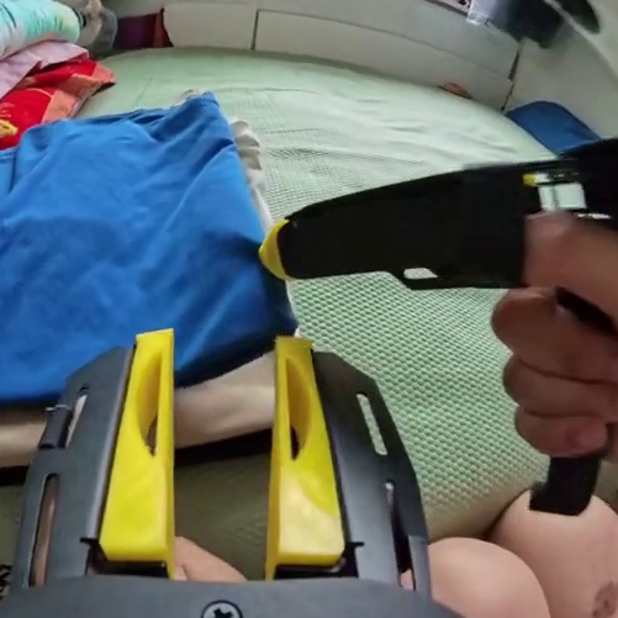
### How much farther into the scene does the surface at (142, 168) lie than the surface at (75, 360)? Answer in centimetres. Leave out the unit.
11.7

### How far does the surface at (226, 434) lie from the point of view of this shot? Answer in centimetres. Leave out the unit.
22.5

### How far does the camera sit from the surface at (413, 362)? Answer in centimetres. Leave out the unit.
36.8

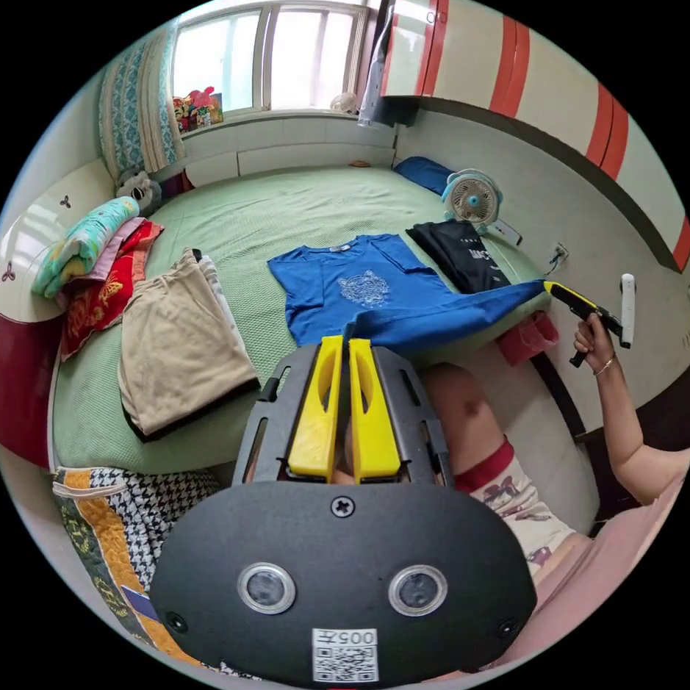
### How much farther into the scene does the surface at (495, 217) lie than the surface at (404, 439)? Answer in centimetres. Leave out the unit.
63.4

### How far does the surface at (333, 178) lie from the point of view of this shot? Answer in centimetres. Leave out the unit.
108.8

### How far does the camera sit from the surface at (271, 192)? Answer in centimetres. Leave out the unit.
90.1

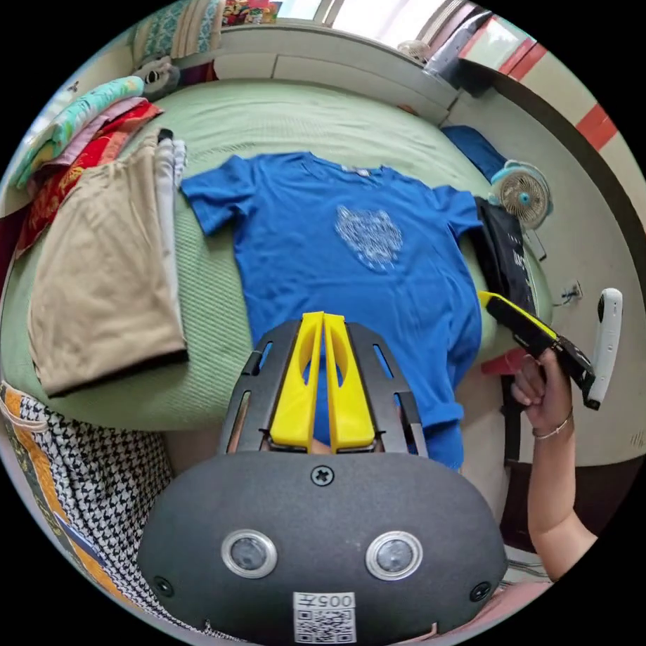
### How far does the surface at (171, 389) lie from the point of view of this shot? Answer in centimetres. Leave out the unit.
20.6

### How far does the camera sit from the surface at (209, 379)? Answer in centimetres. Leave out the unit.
22.5

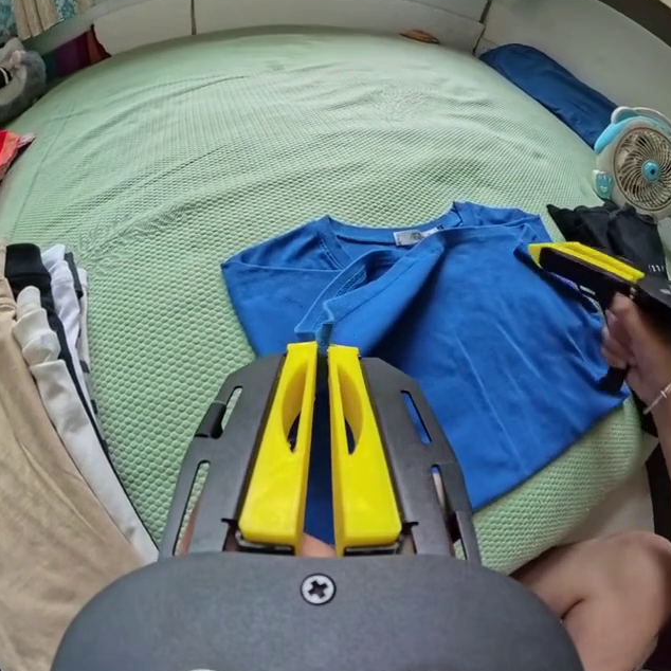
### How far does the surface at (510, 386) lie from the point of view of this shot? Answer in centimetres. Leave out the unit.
29.6

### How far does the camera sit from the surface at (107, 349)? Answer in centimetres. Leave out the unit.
24.4

